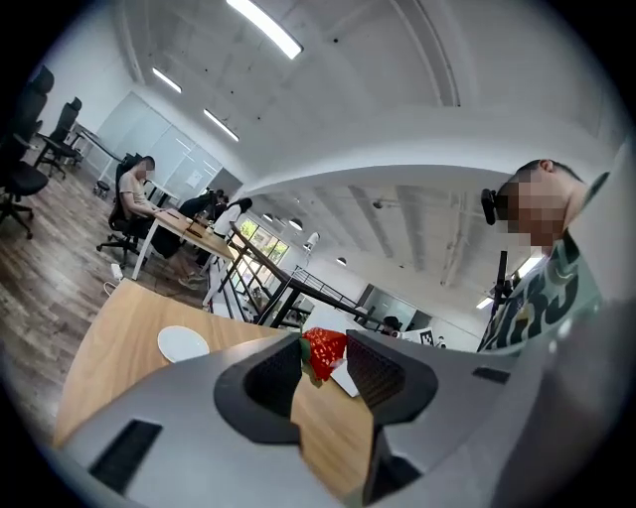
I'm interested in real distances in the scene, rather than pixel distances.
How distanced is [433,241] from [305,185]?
12.171 feet

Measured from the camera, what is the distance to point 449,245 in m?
2.916

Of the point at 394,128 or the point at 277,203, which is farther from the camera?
the point at 277,203

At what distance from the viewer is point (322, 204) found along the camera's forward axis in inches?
218.91

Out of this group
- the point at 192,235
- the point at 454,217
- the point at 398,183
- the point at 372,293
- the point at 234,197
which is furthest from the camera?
the point at 372,293

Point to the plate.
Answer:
[183, 343]

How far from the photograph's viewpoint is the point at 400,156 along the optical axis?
1.009m

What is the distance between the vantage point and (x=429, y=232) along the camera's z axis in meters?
3.404

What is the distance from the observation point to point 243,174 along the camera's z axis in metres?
4.342

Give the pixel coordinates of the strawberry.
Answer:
(321, 345)

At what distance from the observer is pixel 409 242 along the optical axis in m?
4.141

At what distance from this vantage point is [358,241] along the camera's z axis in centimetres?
673.8

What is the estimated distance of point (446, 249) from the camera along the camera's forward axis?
314.3 centimetres

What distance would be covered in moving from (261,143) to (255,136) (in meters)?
0.288

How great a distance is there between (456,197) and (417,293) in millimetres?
4738

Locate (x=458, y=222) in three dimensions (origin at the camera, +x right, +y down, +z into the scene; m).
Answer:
(2.508, -0.621, 2.141)

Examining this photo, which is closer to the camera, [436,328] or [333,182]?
[333,182]

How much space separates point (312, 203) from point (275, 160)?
7.281ft

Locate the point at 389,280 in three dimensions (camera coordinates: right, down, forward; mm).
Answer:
(3038, 1065, 6341)
